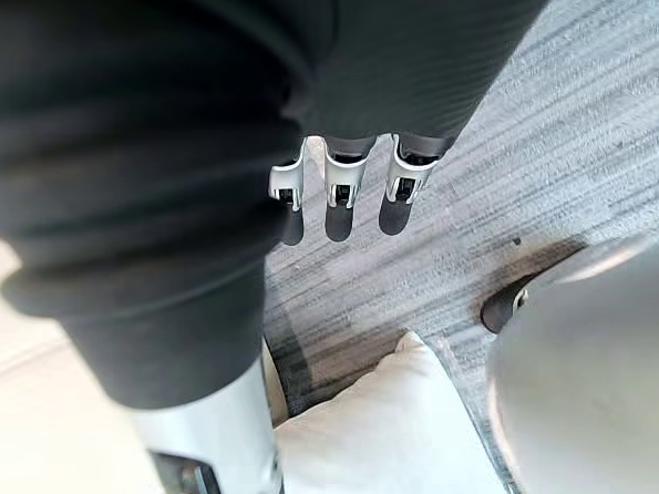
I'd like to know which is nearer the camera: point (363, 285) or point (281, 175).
point (281, 175)
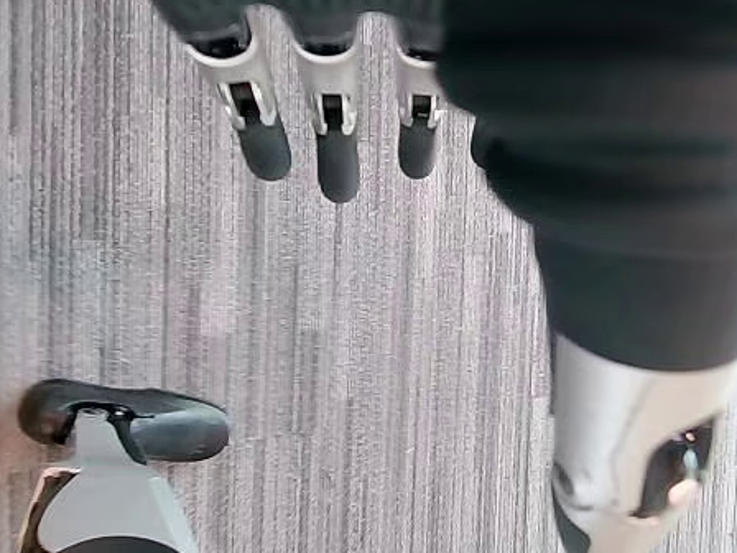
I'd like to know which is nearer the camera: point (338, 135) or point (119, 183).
point (338, 135)
